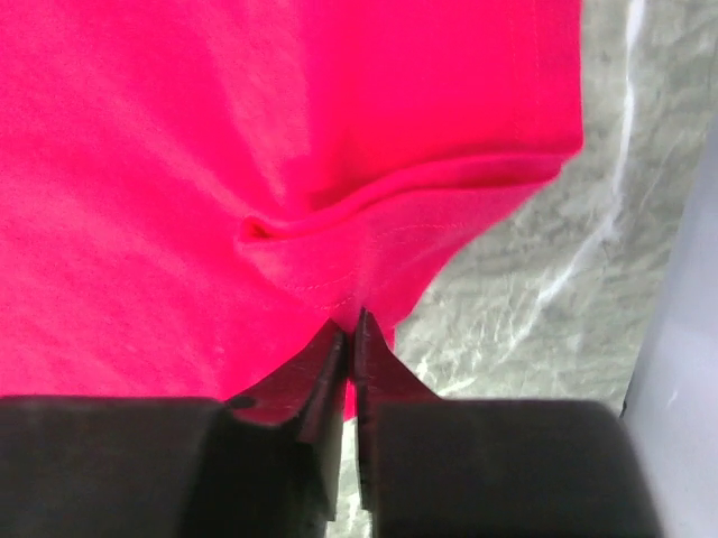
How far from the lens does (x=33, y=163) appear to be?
132mm

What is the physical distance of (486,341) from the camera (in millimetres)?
196

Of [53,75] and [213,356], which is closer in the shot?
[53,75]

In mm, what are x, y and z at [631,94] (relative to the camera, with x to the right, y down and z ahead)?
(90, -59, 149)

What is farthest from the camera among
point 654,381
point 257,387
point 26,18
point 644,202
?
point 654,381

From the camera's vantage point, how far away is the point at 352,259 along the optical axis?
151mm

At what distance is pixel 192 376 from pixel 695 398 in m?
0.244

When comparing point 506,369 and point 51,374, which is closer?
point 51,374

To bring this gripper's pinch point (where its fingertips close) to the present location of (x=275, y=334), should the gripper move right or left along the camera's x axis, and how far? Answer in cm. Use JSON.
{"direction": "left", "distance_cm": 3.1}

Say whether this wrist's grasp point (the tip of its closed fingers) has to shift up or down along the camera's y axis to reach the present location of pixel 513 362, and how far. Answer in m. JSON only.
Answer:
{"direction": "down", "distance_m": 0.026}

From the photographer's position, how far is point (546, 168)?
0.152m

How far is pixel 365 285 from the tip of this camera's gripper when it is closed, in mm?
14

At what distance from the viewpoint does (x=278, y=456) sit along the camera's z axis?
52 millimetres

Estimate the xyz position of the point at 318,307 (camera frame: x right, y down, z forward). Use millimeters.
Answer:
(-18, 15, 162)

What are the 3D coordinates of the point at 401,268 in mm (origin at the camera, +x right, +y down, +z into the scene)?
(12, 1, 157)

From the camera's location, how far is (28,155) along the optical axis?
13.1 centimetres

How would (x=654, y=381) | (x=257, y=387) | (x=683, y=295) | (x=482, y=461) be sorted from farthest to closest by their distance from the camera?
1. (x=654, y=381)
2. (x=683, y=295)
3. (x=257, y=387)
4. (x=482, y=461)

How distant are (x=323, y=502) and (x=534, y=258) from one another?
0.124 metres

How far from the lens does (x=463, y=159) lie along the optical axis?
0.480 feet

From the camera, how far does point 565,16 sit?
5.21 inches

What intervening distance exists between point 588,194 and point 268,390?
142 mm

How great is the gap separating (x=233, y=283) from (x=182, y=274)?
0.018 metres

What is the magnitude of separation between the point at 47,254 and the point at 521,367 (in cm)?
19.5

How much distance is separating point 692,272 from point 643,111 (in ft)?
0.271

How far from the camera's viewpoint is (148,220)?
0.477ft

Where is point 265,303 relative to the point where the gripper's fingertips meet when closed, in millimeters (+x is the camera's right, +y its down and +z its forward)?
(-33, -5, 18)

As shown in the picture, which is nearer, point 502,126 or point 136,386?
point 502,126
